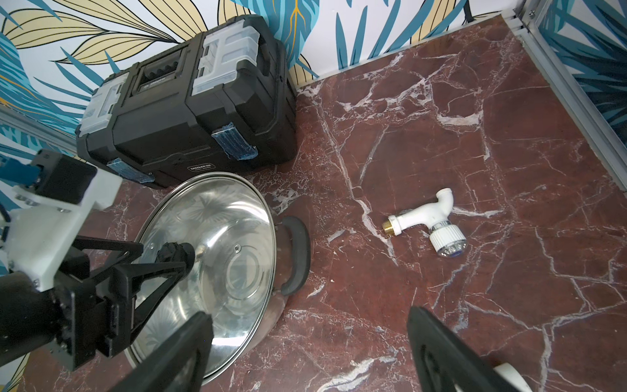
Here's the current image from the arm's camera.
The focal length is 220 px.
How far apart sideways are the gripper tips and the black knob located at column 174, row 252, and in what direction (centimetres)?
left 16.5 cm

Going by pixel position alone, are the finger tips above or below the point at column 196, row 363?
above

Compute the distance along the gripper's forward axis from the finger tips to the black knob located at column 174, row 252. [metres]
roughly 0.146 m

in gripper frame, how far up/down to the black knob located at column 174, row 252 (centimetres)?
down 9.4 cm

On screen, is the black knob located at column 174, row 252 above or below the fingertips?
above

